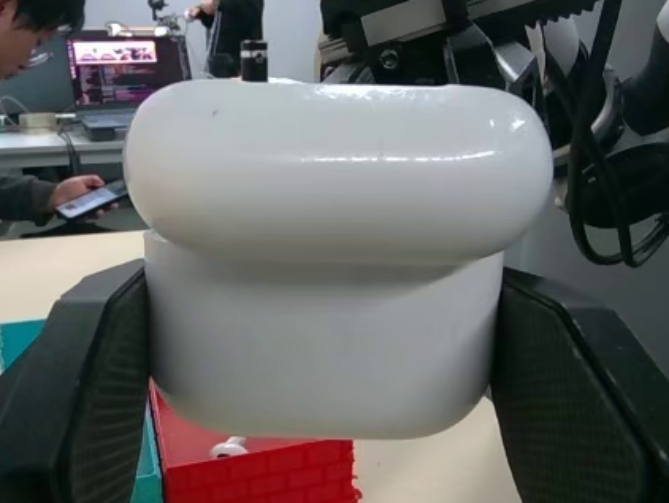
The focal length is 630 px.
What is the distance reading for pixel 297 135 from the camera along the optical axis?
75 millimetres

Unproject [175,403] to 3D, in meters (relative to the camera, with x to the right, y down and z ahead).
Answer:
(-0.024, 0.023, 0.092)

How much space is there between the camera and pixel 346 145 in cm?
7.5

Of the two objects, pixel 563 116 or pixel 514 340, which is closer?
pixel 514 340

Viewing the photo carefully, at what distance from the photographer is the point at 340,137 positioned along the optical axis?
0.247 ft

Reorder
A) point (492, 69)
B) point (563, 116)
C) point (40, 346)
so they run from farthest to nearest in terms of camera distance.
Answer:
point (563, 116) → point (492, 69) → point (40, 346)

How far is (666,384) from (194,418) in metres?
0.06

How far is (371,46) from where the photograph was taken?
0.566ft

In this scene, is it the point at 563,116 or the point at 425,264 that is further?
the point at 563,116

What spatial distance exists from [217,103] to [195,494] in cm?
23.4

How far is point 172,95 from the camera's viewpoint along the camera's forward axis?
7.8cm

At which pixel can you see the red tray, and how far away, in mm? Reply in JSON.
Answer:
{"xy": [243, 486], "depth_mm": 275}

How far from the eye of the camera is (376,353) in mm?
86

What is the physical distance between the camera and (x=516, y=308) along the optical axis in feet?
0.29

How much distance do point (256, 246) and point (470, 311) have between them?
3.1 centimetres

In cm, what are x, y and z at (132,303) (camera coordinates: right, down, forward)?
(-2.8, 0.7, 8.3)

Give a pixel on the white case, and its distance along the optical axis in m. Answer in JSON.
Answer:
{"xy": [324, 256], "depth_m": 0.080}

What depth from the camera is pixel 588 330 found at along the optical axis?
0.07 m

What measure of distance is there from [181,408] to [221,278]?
23 millimetres
